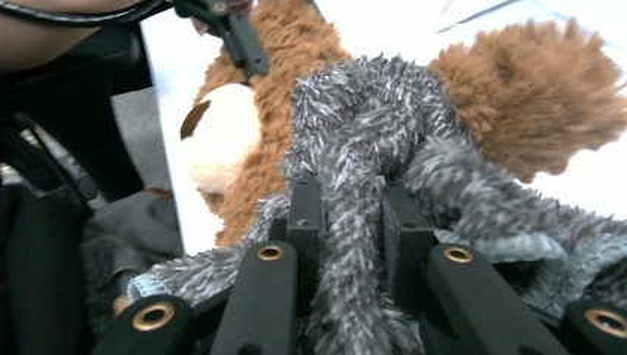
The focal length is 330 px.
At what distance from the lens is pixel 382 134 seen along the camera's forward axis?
100mm

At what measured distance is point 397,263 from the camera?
7.4 cm

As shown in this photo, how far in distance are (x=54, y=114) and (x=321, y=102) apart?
412 mm

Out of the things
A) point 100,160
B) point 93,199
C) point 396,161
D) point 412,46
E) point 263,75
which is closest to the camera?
point 396,161

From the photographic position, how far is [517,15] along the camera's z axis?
1.110 feet

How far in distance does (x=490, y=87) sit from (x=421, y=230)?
0.261ft

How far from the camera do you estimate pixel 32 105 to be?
36.4 centimetres

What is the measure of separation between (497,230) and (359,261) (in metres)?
0.037

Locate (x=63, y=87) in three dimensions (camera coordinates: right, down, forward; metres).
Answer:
(-0.282, -0.102, 0.363)

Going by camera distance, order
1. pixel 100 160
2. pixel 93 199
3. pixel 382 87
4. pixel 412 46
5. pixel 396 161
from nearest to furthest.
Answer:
pixel 396 161, pixel 382 87, pixel 412 46, pixel 100 160, pixel 93 199

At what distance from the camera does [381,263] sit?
8.4cm

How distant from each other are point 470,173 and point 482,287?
0.133 ft

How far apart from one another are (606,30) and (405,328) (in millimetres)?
383

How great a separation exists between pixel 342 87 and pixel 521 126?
6.8cm

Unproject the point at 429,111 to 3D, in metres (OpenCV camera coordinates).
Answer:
(0.042, -0.024, 0.116)

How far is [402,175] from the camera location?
0.335 ft

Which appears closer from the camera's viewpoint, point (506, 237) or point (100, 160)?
point (506, 237)

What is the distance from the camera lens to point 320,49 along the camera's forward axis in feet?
0.593

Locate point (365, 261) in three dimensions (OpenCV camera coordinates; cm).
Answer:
(1.2, 2.0, 7.6)

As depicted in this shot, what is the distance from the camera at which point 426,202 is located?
9.6 centimetres

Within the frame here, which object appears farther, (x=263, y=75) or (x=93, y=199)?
(x=93, y=199)

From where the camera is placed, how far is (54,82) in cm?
35.6

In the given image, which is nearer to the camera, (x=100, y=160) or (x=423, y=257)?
(x=423, y=257)
